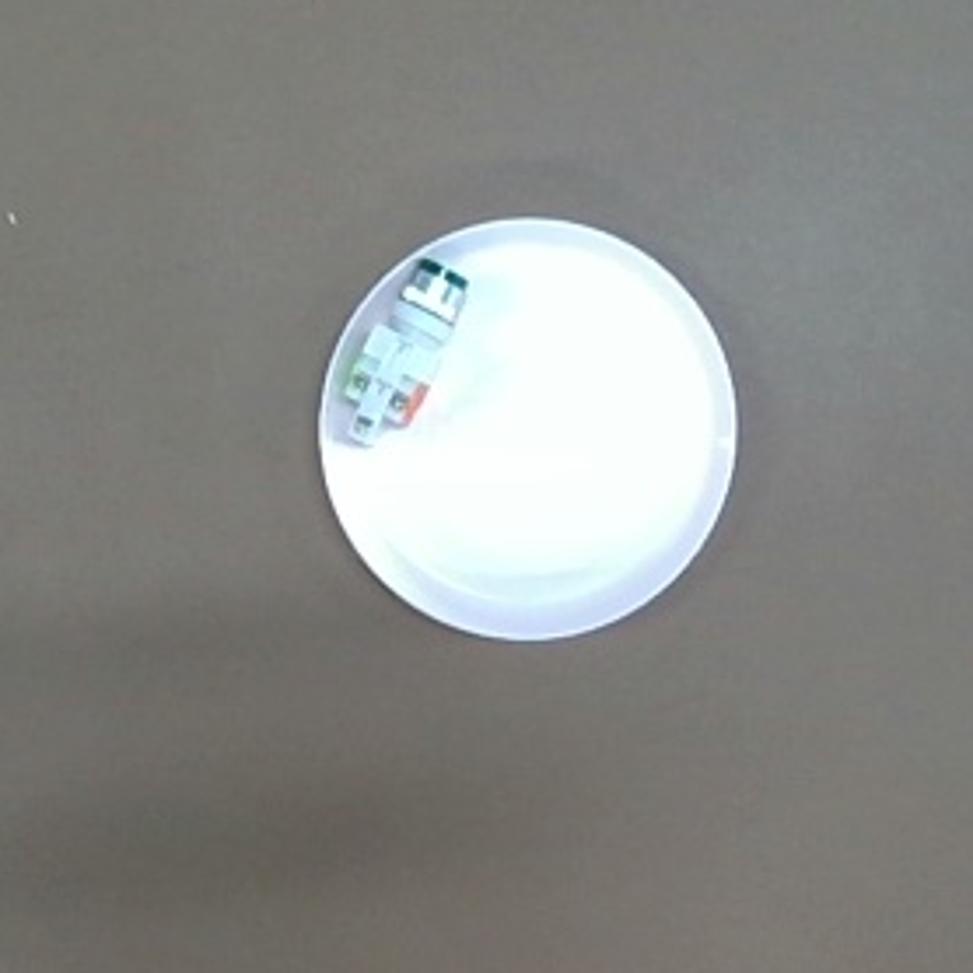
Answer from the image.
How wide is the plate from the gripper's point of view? about 7.2 inches
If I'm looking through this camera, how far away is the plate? about 24.3 inches
